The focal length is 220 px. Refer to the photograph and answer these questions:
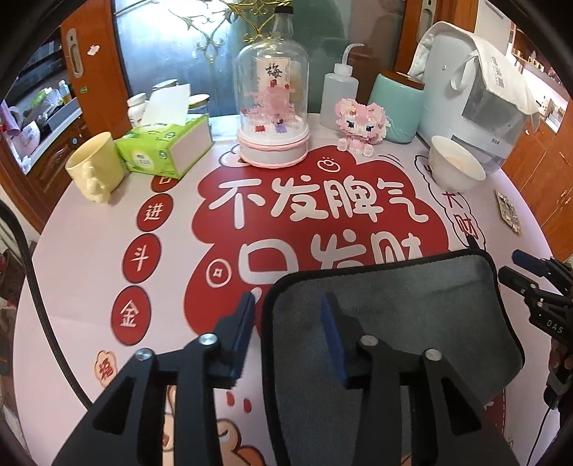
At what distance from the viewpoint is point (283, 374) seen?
150mm

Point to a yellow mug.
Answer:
(95, 170)

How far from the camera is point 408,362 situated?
67 millimetres

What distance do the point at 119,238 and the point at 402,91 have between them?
496 millimetres

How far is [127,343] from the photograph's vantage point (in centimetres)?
15.9

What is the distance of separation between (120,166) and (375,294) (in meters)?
0.400

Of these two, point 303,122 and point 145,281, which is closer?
point 145,281

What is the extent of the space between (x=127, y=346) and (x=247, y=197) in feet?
0.717

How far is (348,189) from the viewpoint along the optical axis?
279mm

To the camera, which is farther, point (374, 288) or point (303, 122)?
point (303, 122)

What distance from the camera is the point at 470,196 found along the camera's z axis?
29.5cm

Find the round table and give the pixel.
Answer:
[89, 269]

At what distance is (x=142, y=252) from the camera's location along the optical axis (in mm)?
217

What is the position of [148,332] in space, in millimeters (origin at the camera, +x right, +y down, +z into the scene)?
(-131, 85, 169)

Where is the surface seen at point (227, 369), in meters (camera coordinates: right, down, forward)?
(-0.020, 0.044, 0.067)

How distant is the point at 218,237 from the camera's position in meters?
0.231

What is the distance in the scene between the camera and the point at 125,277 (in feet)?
0.649

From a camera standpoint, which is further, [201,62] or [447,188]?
[201,62]

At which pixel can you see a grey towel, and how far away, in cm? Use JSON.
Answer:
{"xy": [411, 315], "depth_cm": 17.5}

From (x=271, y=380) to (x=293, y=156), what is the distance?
0.877 ft
